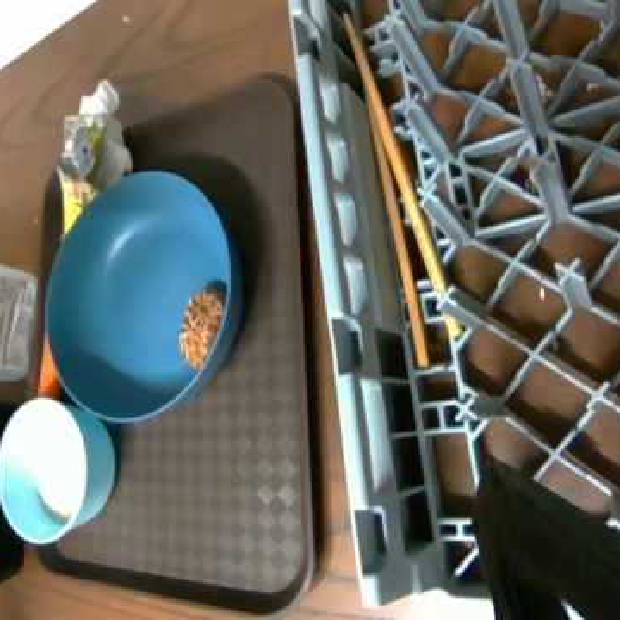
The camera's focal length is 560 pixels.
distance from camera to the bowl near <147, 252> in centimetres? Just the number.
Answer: 50.3
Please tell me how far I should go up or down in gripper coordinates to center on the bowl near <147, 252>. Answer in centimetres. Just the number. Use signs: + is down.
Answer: 9.3
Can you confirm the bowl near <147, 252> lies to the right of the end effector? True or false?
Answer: False.
